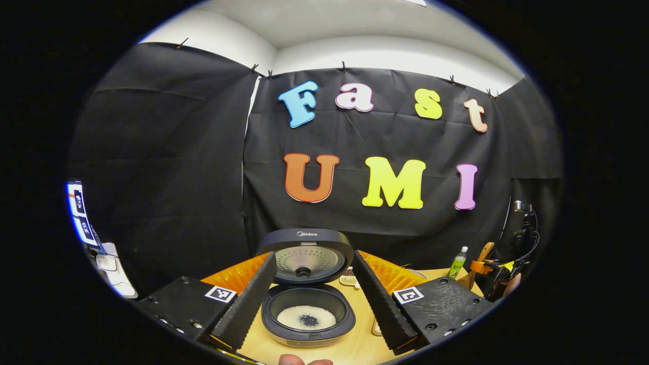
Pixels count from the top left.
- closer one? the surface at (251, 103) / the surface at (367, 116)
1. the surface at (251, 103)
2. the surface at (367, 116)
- 2
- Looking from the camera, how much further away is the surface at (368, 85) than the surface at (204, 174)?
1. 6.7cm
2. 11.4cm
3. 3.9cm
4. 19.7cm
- 2
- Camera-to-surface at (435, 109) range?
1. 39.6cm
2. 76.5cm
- 2
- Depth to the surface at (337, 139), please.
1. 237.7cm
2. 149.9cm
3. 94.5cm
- 3
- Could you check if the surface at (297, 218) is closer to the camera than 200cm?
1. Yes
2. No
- 1
